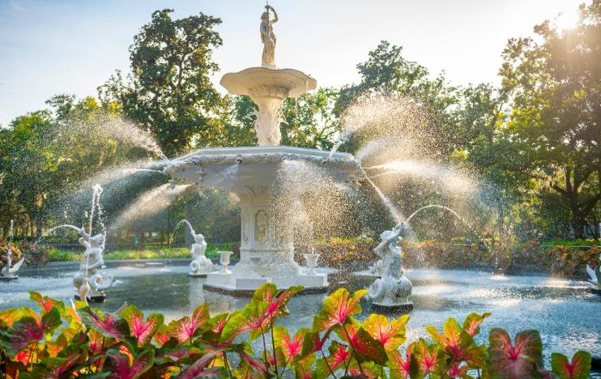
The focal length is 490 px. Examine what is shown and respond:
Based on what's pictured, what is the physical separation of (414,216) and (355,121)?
22.7 feet

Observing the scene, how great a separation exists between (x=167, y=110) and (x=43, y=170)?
812cm

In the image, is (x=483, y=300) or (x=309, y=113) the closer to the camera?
(x=483, y=300)

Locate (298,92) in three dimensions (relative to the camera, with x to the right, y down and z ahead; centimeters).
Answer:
(-5, -247, 1234)

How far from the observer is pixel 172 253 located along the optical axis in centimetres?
2394

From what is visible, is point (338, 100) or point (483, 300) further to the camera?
point (338, 100)

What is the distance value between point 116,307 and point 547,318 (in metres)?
6.66

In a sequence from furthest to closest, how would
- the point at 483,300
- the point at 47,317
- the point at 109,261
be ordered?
1. the point at 109,261
2. the point at 483,300
3. the point at 47,317

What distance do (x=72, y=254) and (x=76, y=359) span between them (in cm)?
2356

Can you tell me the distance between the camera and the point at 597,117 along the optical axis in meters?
22.9

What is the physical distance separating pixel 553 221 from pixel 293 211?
1176 inches

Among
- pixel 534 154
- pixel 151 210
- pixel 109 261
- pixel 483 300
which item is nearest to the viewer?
pixel 483 300

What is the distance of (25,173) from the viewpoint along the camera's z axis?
1111 inches

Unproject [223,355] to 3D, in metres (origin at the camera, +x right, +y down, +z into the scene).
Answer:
(-0.23, 0.50, 1.45)

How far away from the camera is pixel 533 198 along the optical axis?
34316 millimetres

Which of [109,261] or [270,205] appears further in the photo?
[109,261]

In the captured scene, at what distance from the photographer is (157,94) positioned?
30.0 metres

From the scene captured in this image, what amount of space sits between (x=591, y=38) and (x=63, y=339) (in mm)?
27585

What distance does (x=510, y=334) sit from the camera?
19.4ft

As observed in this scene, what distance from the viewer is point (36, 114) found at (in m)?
44.4

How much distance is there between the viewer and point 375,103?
29.8 m

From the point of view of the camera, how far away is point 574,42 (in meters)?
24.1

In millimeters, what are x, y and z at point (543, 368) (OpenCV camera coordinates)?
(663, 486, 1338)
